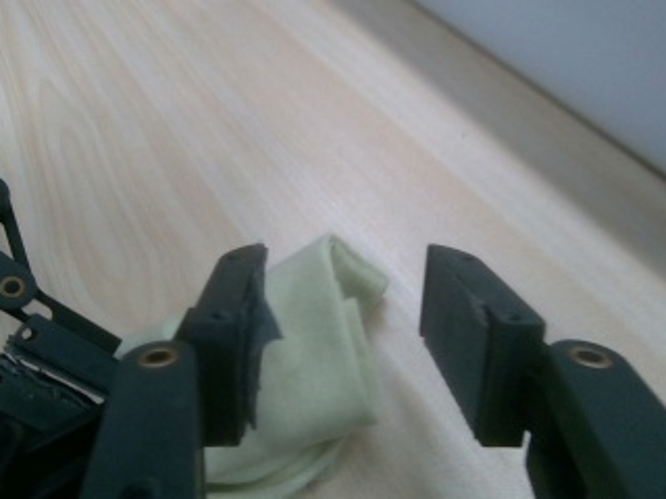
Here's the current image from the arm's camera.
<question>Is point (448, 165) farther from the camera than point (304, 30), or is it the other way around? Answer in a sentence.</question>
<answer>It would be point (304, 30).</answer>
<question>What's farther from the viewpoint: point (342, 65) or point (221, 302)? Tell me briefly.</question>
<answer>Probably point (342, 65).</answer>
<question>Work out how far point (298, 211) is from the camera's viewpoint. Answer in a sentence.</question>
<answer>The depth is 7.0 inches.</answer>
<question>Guess how far point (535, 71) is from the lens. Tell me briefly.</question>
<answer>Looks like 7.4 inches.</answer>
<question>distance between point (535, 71) and point (304, 30)? Answer in a sentence.</question>
<answer>The distance is about 4.6 inches.</answer>
<question>Please tell me the depth of point (413, 152) as seen from the camera. Answer in a sentence.</question>
<answer>The camera is 7.3 inches from point (413, 152).</answer>
<question>How much distance lies between point (413, 152) and point (298, 211), point to point? Tell me briefly.</question>
<answer>Roughly 2.1 inches.</answer>
